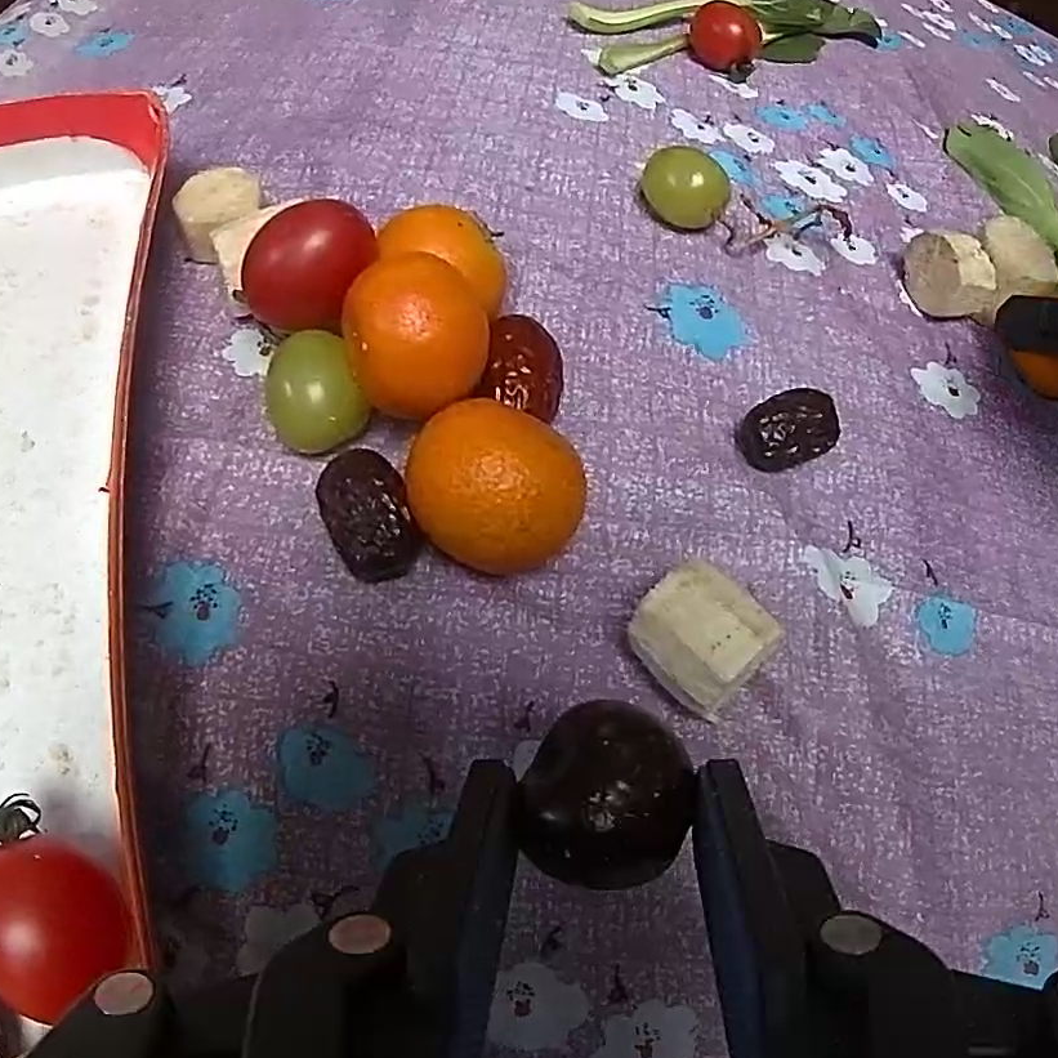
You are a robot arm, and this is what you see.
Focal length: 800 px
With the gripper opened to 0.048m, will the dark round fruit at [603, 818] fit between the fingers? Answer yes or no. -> Yes
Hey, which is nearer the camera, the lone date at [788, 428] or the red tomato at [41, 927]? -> That would be the red tomato.
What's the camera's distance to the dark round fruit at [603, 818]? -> That's 10.7cm.
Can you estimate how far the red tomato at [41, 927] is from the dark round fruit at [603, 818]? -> Estimated: 9.1cm.
